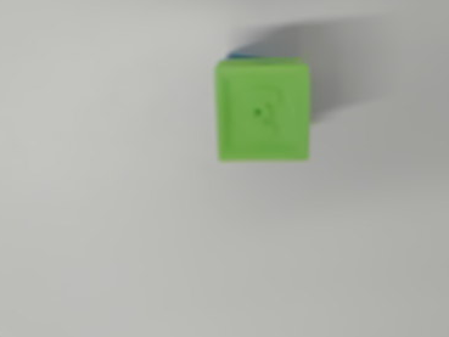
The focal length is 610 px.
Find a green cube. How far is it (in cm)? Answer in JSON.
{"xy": [263, 93], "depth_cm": 35.6}
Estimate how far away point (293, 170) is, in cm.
47.3
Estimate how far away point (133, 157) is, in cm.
47.3
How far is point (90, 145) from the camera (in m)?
0.47
